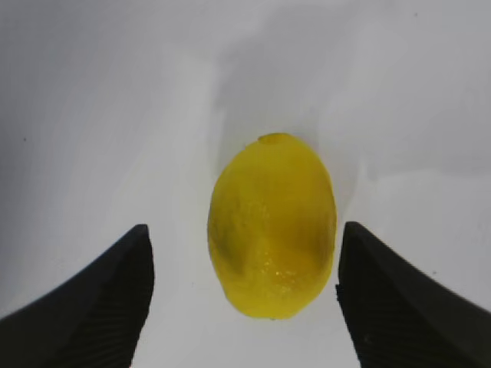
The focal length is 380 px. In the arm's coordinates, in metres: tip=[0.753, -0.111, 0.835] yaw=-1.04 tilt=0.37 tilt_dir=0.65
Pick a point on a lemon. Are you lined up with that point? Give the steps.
Lemon: pixel (272, 225)
Where the gripper would land: (243, 249)
Error right in the picture ≈ 0.010 m
Error up in the picture ≈ 0.008 m
Picture right, in the arm's axes = (cos(yaw), sin(yaw)) = (cos(-1.04), sin(-1.04)) = (0.506, -0.862)
Picture up, in the arm's axes = (-sin(yaw), cos(yaw)) = (0.862, 0.506)
Move = error right × picture right + error up × picture up = 0.010 × (0.506, -0.862) + 0.008 × (0.862, 0.506) = (0.012, -0.005) m
Goal = tip + move = (0.753, -0.111) + (0.012, -0.005) = (0.765, -0.116) m
Distance to move = √(0.012² + (-0.005)²) = 0.013 m
Lined up (within 0.02 m)? 0.013 < 0.02, so yes
